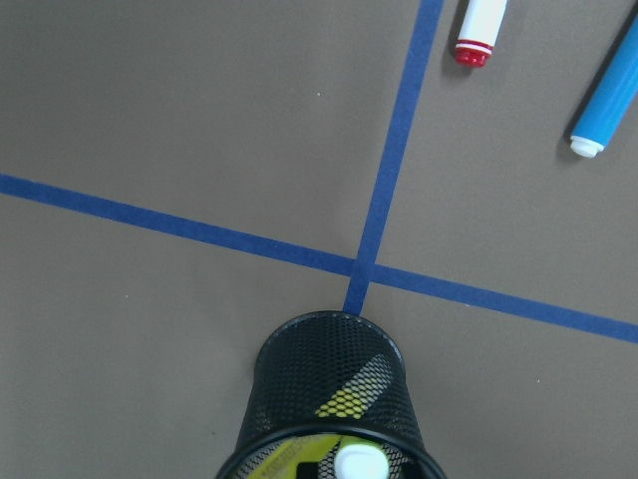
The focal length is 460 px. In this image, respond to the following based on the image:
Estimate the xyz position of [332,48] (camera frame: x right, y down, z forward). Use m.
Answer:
(0.006, -0.086, 0.209)

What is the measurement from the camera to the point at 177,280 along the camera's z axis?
0.789ft

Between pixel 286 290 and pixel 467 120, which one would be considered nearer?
pixel 467 120

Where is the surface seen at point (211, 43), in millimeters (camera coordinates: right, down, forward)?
(-49, -89, 210)

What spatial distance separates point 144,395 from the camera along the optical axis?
0.849ft

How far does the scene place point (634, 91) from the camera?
20.2 cm

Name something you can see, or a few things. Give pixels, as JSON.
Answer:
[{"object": "black mesh cup", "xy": [334, 394]}]

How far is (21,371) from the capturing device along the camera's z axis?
25.7cm

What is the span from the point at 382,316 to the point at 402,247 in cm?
3.9

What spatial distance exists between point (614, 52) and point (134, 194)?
235mm

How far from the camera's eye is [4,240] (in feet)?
0.779

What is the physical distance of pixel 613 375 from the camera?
0.247 metres

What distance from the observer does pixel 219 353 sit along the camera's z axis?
251 millimetres

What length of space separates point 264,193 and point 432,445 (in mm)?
171

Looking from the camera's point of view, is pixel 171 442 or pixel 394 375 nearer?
pixel 394 375

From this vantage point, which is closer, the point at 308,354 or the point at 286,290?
the point at 308,354

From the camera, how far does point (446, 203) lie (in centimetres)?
22.6

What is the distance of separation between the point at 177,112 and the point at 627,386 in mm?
275
